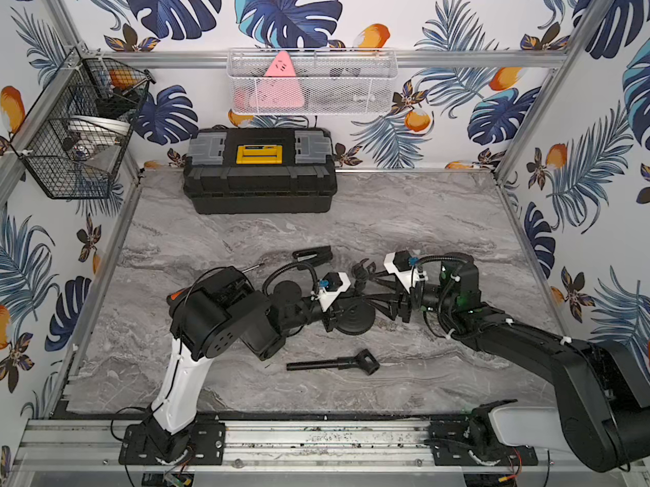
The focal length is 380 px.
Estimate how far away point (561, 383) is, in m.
0.460
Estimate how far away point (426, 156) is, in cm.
124.2
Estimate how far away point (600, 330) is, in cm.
85.8
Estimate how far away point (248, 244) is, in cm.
106.2
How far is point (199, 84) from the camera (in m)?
1.021
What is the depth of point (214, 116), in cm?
110.8
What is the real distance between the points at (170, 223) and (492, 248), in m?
0.908
